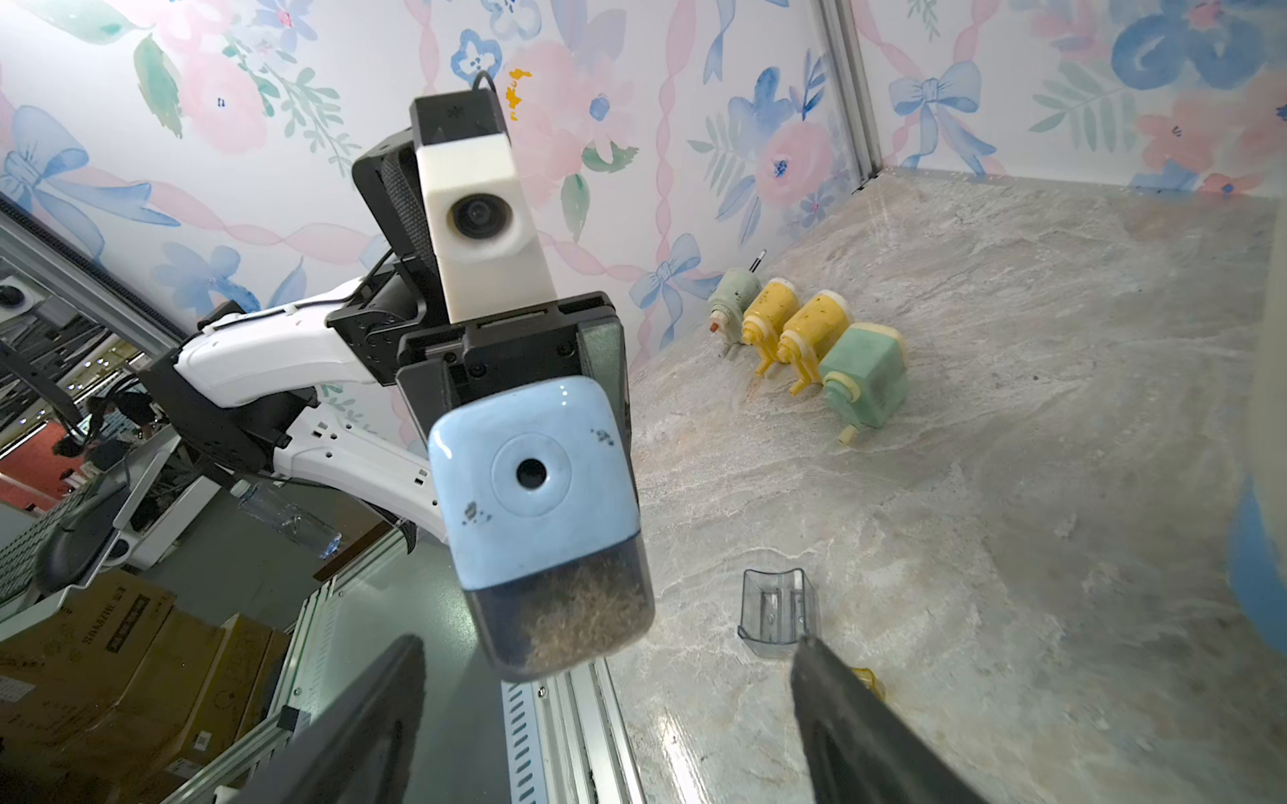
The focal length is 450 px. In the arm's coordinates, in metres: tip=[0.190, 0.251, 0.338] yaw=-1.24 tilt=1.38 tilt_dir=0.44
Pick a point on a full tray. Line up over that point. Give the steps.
Full tray: at (572, 620)
Going straight down, the gripper lands: below the image
Error right in the image ≈ -0.024 m
Error up in the image ≈ 0.021 m
Image right, in the arm's axes = (cos(yaw), sin(yaw)) = (cos(-1.24), sin(-1.24)) = (0.325, -0.946)
Image up, in the arm's axes = (-sin(yaw), cos(yaw)) = (0.946, 0.325)
Move = error right · image right + error up · image up = -0.024 · (0.325, -0.946) + 0.021 · (0.946, 0.325) = (0.012, 0.030) m
New position = tip + move = (0.190, 0.251) + (0.012, 0.030) = (0.202, 0.281) m
Distance to move = √(0.012² + 0.030²) = 0.032 m
Lined up before moving (within 0.02 m)? 0.032 ≥ 0.02, so no
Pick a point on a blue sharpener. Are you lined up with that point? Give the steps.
Blue sharpener: at (533, 481)
Going straight down, the gripper lands: below the image
Error right in the image ≈ -0.018 m
Error up in the image ≈ 0.042 m
Image right, in the arm's axes = (cos(yaw), sin(yaw)) = (cos(-1.24), sin(-1.24)) = (0.325, -0.946)
Image up, in the arm's axes = (-sin(yaw), cos(yaw)) = (0.946, 0.325)
Move = error right · image right + error up · image up = -0.018 · (0.325, -0.946) + 0.042 · (0.946, 0.325) = (0.034, 0.031) m
New position = tip + move = (0.190, 0.251) + (0.034, 0.031) = (0.224, 0.282) m
Distance to move = √(0.034² + 0.031²) = 0.046 m
Lined up (within 0.02 m)? 0.046 ≥ 0.02, so no
